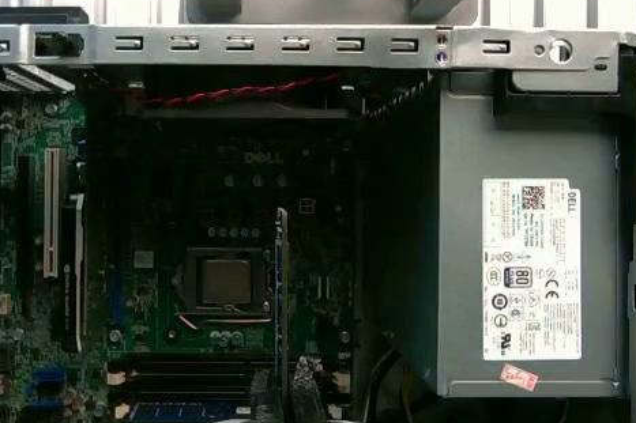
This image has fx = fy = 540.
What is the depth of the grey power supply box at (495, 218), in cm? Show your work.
Actual size ≈ 11.9 cm
Opposite edges: (495, 116), (495, 395)
Size in pixels = 395 - 116 = 279 px
Depth = focal length * actual size / size in pixels = 540 * 11.9 / 279 = 23.0 cm
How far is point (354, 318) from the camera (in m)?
0.377
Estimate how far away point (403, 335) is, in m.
0.282
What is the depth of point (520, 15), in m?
0.386
